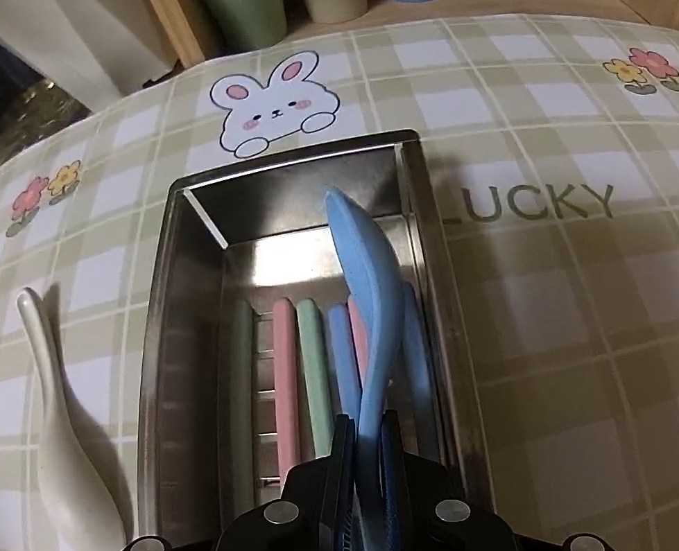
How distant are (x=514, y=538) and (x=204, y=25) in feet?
1.154

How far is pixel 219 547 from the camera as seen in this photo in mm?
63

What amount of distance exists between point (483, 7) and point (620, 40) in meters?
0.127

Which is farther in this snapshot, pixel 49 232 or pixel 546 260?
pixel 49 232

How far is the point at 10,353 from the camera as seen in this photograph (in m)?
0.190

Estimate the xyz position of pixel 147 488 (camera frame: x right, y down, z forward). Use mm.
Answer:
(-55, 58, 102)

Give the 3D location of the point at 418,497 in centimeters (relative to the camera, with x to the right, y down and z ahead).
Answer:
(1.6, 4.5, 7.9)

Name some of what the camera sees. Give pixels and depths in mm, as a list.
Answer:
- chopsticks [315,366]: 146 mm
- steel tray [178,310]: 140 mm
- blue spoon [372,297]: 118 mm

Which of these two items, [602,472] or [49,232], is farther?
[49,232]

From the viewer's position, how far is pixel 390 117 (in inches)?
8.43

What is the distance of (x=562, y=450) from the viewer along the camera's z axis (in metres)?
0.120

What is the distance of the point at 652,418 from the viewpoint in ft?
0.385

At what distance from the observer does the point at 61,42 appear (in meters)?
0.246

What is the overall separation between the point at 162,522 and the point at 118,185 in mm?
202

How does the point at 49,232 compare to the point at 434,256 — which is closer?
the point at 434,256

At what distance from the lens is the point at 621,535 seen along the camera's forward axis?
10.0cm

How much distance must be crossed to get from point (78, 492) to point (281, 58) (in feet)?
0.903

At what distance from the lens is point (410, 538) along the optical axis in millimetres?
66
